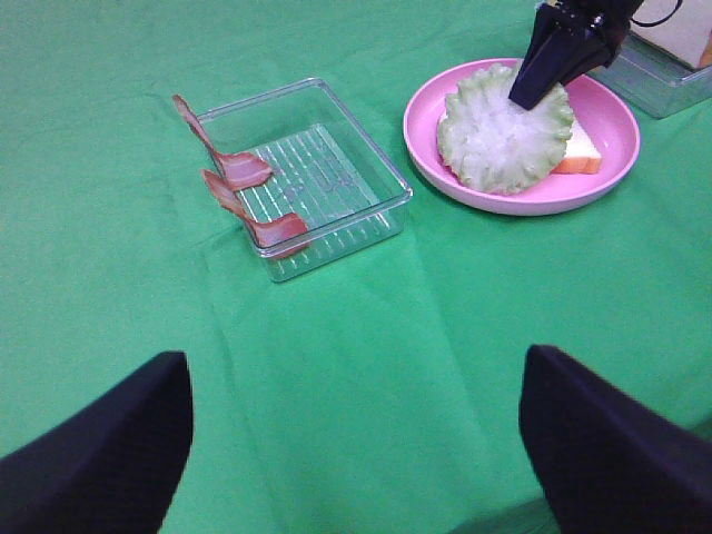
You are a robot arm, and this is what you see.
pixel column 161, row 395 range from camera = 4.0 in
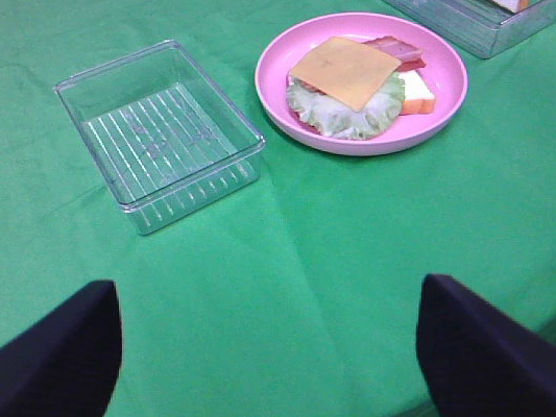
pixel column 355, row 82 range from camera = 19.7 in
